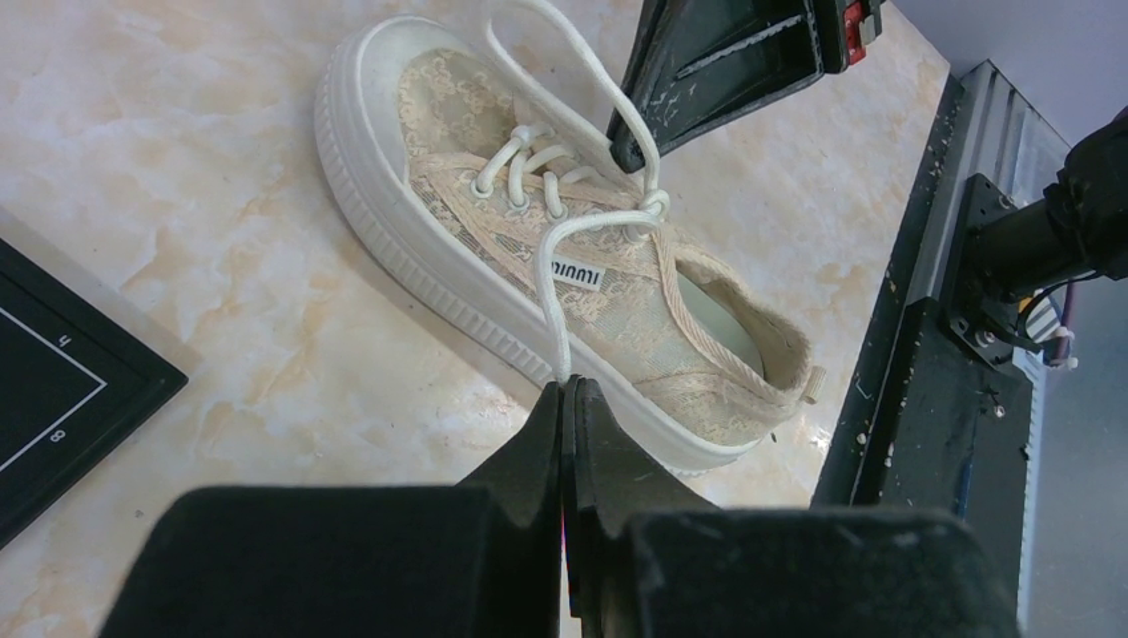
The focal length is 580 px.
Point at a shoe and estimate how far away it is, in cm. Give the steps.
Pixel: (448, 138)
Endpoints: (447, 319), (657, 162)
Size in the image = √((657 − 447)² + (319 − 162)²) = 262 px
Physical size ≈ 10.8 cm
Distance = focal length × physical size ÷ size in the image = 580 × 10.8 ÷ 262 = 23.9 cm
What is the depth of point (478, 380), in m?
0.251
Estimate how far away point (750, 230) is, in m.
0.364
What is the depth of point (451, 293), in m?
0.235
